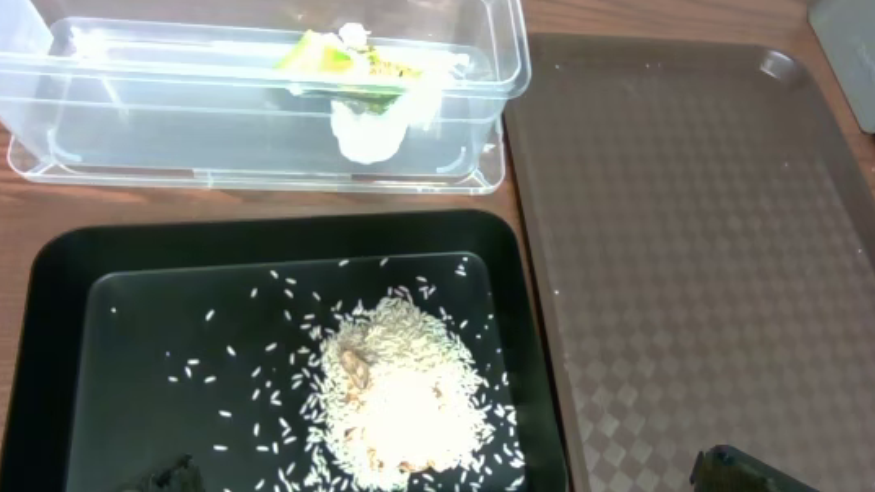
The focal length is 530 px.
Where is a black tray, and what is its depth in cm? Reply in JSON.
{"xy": [127, 284], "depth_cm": 31.8}
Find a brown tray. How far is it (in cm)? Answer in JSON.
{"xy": [740, 323], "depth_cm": 37.4}
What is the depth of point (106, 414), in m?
0.289
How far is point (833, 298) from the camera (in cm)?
39.6
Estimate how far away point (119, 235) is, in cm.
29.7
